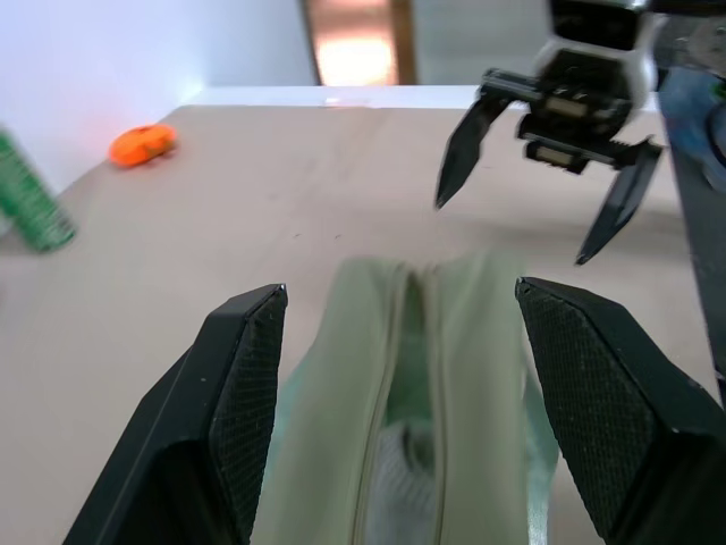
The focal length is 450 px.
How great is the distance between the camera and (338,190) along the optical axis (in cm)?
52.2

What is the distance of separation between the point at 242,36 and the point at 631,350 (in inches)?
41.73

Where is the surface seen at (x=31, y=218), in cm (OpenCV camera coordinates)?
(-37.7, -6.1, 49.5)

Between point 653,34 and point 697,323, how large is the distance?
0.672 feet

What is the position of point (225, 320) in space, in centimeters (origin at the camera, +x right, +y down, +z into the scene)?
(-2.4, 0.8, 7.7)

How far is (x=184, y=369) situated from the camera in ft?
0.22

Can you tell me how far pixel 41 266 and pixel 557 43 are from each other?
56.0 centimetres

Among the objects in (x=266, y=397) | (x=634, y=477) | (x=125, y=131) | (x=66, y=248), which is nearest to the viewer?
(x=634, y=477)

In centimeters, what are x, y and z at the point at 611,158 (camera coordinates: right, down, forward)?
(13.9, -6.4, 24.9)

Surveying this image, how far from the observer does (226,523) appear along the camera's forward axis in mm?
64

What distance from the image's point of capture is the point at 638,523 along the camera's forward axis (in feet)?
0.21

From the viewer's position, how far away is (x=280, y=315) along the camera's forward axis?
9.7cm

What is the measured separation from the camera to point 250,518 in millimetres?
72

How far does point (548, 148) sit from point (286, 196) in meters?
0.33

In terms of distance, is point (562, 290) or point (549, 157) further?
point (549, 157)

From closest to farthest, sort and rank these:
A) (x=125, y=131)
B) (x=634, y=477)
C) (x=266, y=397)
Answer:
1. (x=634, y=477)
2. (x=266, y=397)
3. (x=125, y=131)

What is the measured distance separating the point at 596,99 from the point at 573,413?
215 millimetres

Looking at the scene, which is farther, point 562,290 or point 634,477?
point 562,290

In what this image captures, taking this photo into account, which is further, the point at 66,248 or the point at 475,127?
the point at 66,248

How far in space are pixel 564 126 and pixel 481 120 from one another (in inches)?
1.87

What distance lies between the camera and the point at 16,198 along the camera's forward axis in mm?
479

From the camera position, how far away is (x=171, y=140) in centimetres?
67.5

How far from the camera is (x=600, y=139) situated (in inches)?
9.86
